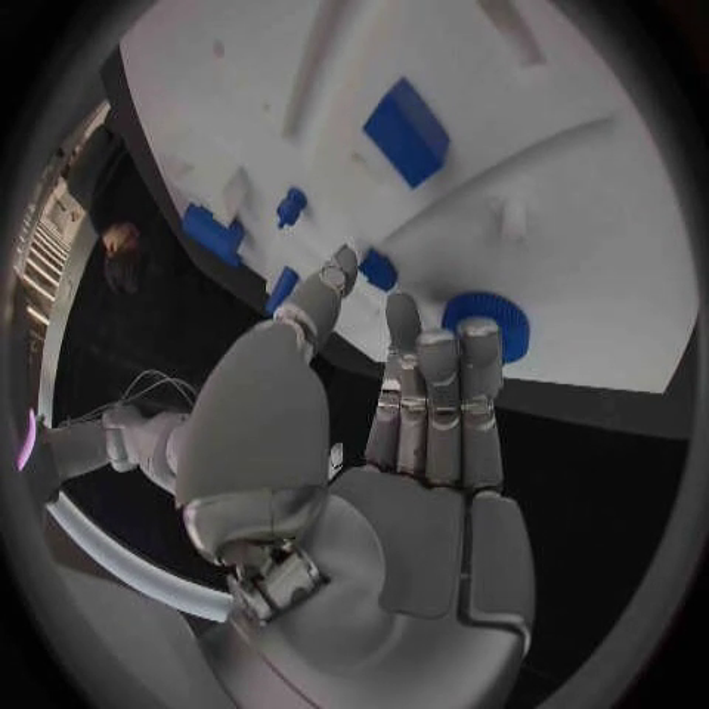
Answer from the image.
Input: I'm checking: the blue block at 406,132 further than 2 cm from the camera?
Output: Yes
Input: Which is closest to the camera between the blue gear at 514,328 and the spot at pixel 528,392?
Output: The blue gear at 514,328
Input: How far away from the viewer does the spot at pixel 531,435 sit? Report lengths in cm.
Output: About 22.7 cm
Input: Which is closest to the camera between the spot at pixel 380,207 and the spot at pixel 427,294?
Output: The spot at pixel 380,207
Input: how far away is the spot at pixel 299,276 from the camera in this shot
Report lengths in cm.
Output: About 17.6 cm
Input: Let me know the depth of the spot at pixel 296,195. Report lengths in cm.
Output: About 10.3 cm
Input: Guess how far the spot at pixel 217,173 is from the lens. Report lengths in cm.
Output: About 9.2 cm
